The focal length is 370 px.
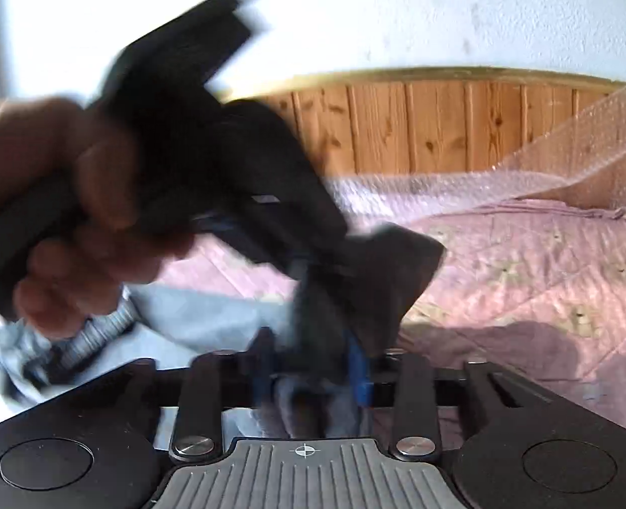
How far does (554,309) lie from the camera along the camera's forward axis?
13.60 inches

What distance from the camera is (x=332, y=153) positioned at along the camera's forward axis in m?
0.580

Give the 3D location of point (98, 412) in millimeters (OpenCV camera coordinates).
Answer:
(-44, 32, 62)

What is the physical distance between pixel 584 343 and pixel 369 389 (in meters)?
0.332

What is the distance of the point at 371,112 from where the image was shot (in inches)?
20.88

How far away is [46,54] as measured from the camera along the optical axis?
0.634 meters

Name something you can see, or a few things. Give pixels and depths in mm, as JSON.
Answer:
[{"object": "wooden headboard", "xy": [427, 125], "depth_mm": 515}, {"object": "grey garment", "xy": [213, 319], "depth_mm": 431}]

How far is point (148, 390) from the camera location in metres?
0.075

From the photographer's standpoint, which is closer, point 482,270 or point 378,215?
point 482,270

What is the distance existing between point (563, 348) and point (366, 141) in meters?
0.403

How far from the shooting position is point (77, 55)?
24.30 inches

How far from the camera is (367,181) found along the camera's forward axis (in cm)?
57.5

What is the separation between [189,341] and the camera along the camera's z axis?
399 mm

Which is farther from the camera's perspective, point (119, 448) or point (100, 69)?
point (100, 69)

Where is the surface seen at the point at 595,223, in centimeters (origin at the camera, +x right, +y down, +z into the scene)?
(45.7, -5.2, 47.9)

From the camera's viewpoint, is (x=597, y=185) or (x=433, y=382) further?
(x=597, y=185)

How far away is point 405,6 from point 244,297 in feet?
1.530

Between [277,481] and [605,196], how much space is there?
671 millimetres
